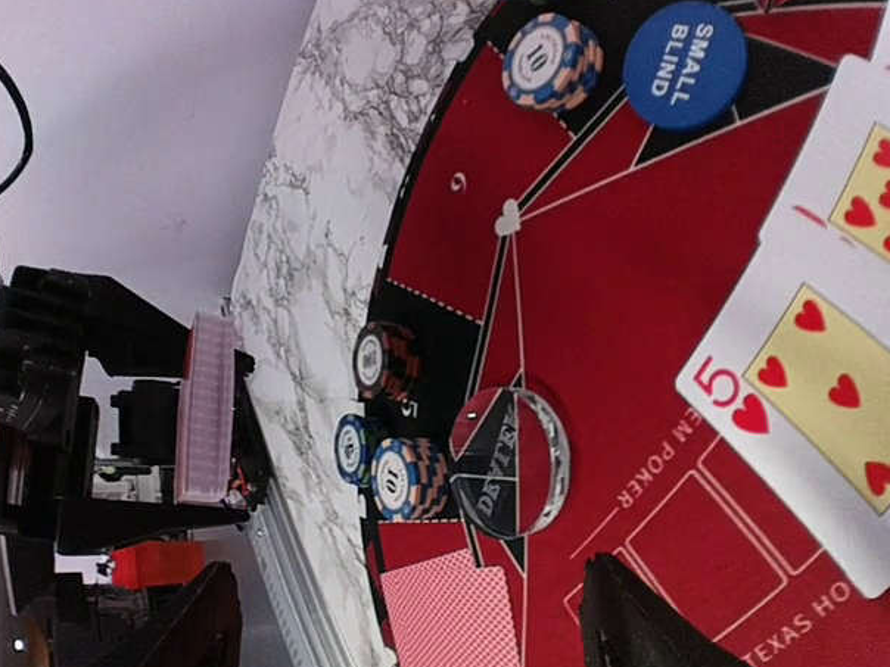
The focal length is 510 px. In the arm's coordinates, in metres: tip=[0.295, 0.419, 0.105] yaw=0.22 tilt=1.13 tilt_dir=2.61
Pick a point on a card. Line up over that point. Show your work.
Card: at (787, 376)
Spot straight below the gripper: (647, 525)
Error right in the image: about 0.049 m
Error up in the image: about 0.041 m
Image right, in the arm's axes = (cos(yaw), sin(yaw)) = (cos(0.22), sin(0.22)) = (0.976, 0.218)
Image up, in the arm's axes = (-sin(yaw), cos(yaw)) = (-0.218, 0.976)
Move = error right * image right + error up * image up = 0.049 * (0.976, 0.218) + 0.041 * (-0.218, 0.976) = (0.039, 0.051) m
Goal = tip + move = (0.295, 0.419) + (0.039, 0.051) = (0.334, 0.470) m
Length of the move = sqrt(0.039^2 + 0.051^2) = 0.064 m
Already lined up (within 0.02 m)? 0.064 >= 0.02, so no
